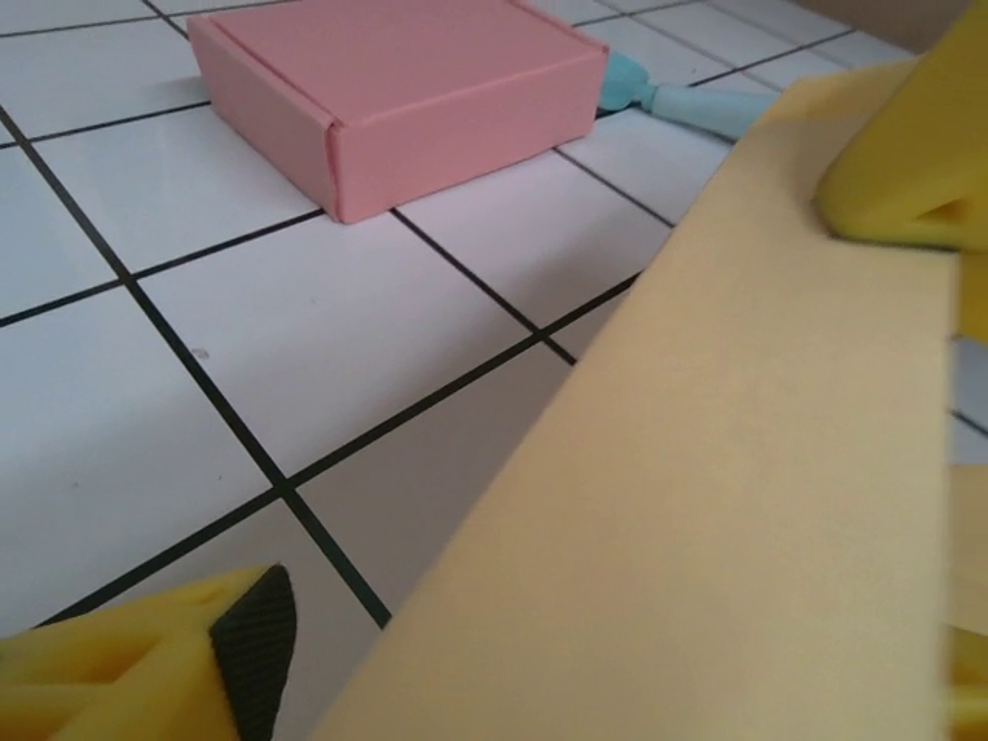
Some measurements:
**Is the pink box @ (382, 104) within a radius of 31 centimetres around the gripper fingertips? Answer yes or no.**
yes

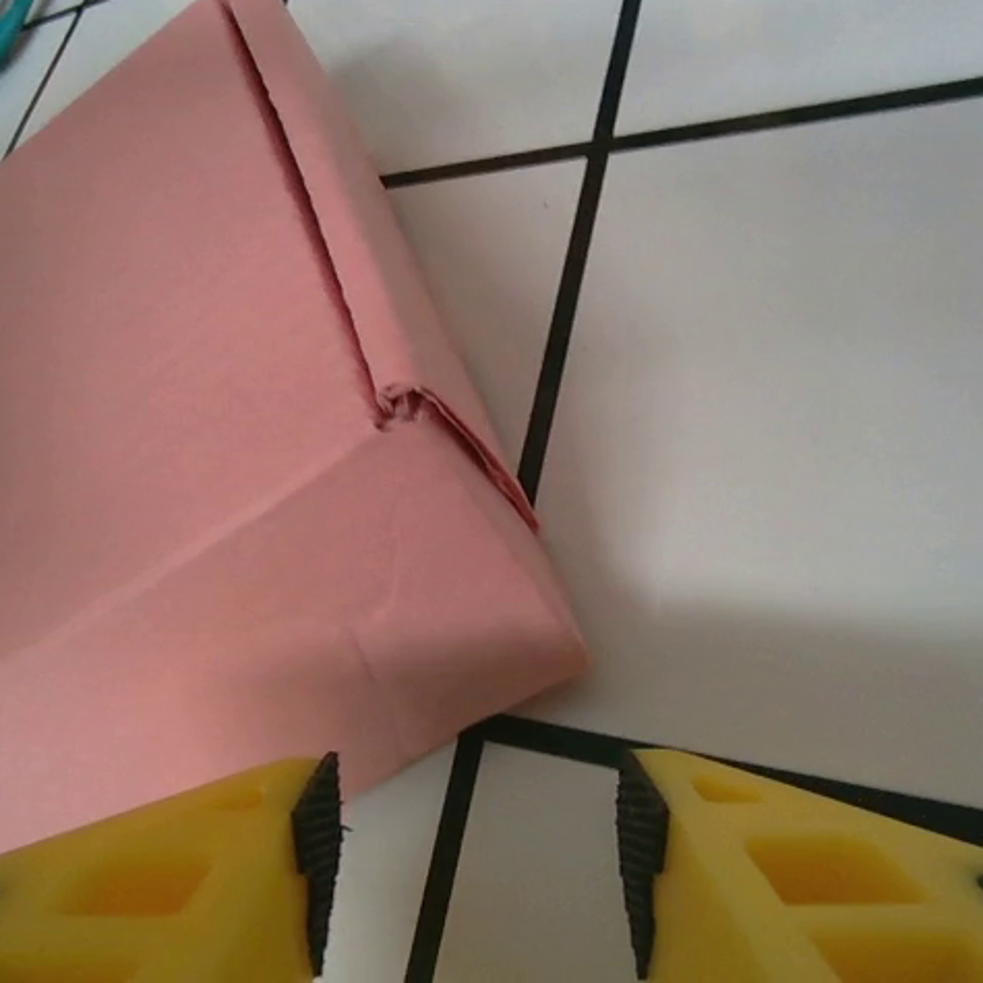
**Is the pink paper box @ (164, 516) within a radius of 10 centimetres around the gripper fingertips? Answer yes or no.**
yes

